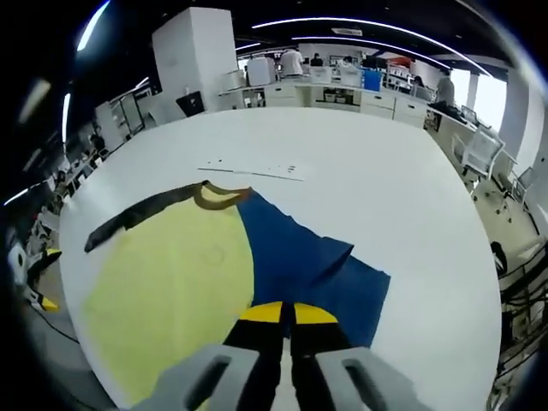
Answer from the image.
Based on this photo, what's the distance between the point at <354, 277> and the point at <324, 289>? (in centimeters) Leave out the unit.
4.1
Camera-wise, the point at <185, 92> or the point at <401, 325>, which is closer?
point at <401, 325>
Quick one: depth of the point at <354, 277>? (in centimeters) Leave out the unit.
20.4
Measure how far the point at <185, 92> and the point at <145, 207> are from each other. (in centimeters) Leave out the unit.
281.2
